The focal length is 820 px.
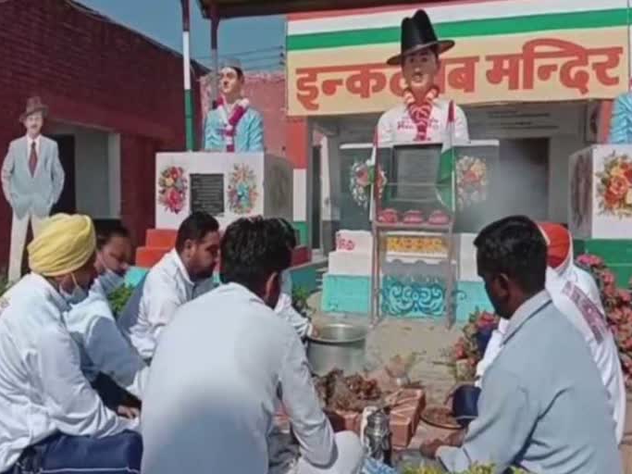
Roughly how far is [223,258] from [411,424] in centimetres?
153

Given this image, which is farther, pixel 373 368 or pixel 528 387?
pixel 373 368

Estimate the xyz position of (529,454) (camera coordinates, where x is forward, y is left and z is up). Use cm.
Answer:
(210, -55, -56)

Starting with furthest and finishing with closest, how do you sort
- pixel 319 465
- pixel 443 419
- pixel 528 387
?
pixel 443 419, pixel 319 465, pixel 528 387

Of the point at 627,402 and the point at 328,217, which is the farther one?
the point at 328,217

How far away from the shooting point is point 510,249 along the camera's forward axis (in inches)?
88.1

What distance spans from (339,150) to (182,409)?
10.4 metres

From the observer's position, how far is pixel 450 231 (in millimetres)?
7193

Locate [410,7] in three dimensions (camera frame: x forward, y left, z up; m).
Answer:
(10.80, -1.25, 3.02)

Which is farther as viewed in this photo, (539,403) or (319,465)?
(319,465)

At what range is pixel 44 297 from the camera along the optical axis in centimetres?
277

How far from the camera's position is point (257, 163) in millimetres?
7294

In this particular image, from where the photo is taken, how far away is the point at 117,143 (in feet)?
40.0

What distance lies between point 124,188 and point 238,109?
5.32m

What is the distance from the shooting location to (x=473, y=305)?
7.37m

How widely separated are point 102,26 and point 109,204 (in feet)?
8.62

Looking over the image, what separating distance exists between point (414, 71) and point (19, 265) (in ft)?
14.1

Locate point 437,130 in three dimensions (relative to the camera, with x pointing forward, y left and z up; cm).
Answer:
(725, -107, 95)

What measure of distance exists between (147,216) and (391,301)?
264 inches

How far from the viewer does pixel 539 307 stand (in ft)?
7.03

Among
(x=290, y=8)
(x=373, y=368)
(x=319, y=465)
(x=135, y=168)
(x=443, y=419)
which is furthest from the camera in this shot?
(x=135, y=168)

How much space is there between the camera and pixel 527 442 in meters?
2.08

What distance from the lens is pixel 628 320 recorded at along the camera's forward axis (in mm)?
4575
